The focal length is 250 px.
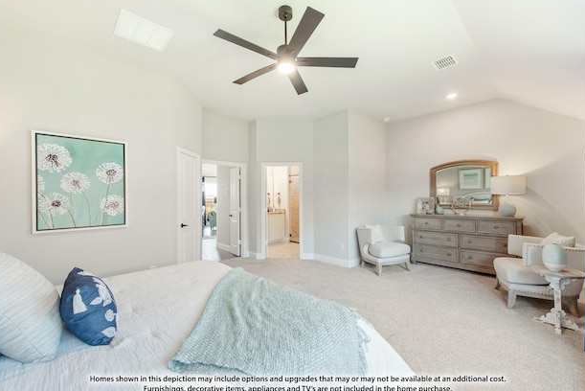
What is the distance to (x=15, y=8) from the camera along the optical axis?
6.94ft

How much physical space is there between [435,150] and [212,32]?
4.36 metres

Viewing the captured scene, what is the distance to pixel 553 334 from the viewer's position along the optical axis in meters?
2.19

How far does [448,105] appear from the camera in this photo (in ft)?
14.4

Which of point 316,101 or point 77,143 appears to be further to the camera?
point 316,101

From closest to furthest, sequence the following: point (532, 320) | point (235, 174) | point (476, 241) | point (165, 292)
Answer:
point (165, 292) < point (532, 320) < point (476, 241) < point (235, 174)

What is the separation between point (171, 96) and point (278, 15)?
192cm

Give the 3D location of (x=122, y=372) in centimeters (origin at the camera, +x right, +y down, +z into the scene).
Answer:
(-64, 66, 93)

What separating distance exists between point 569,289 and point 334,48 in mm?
3431

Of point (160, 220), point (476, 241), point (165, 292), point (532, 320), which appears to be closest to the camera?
point (165, 292)

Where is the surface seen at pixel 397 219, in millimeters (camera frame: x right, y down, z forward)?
(2262, 523, 5245)

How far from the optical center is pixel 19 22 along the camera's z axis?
89.7 inches

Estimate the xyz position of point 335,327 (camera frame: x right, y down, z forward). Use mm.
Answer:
(204, 622, 1159)

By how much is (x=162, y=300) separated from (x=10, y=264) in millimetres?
716

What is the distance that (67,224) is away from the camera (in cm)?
254

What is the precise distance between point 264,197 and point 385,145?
2.92 metres

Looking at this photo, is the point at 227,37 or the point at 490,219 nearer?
the point at 227,37

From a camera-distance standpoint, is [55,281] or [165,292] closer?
[165,292]

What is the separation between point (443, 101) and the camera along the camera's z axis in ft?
13.6

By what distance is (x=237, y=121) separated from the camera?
204 inches

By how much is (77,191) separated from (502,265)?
477 centimetres

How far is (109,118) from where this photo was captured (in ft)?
9.21

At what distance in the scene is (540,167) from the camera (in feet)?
12.3
